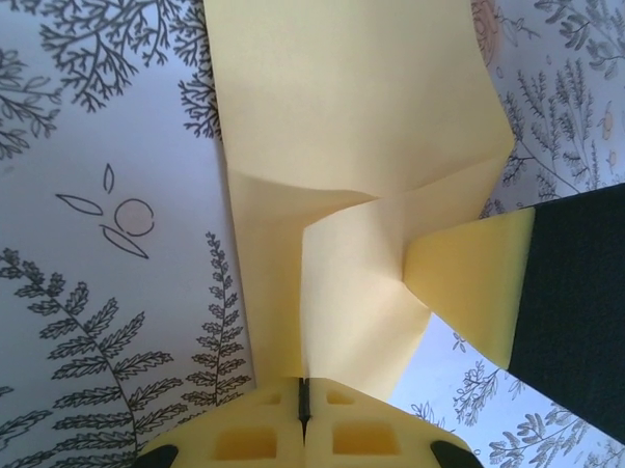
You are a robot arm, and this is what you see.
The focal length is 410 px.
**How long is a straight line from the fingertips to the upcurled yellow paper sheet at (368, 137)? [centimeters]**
7.0

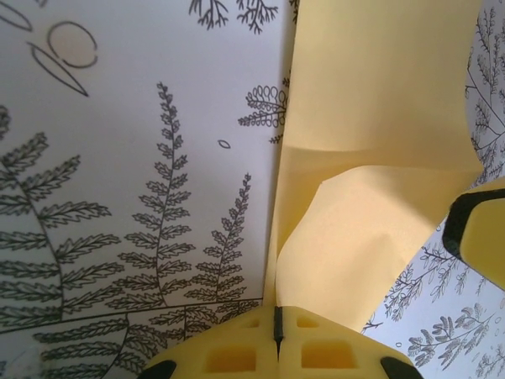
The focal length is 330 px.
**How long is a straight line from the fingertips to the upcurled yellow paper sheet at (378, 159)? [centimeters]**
6.1

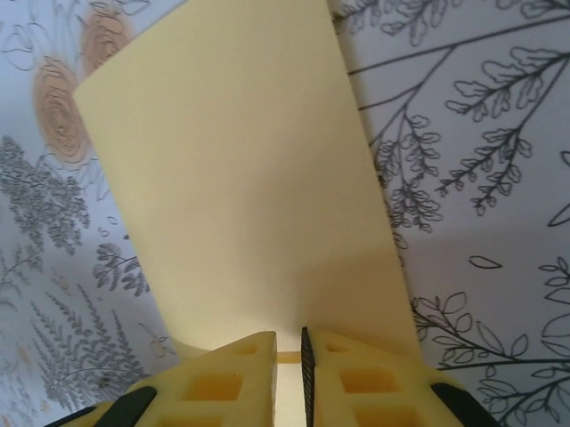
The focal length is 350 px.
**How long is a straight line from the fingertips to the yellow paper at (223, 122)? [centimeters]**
6.3

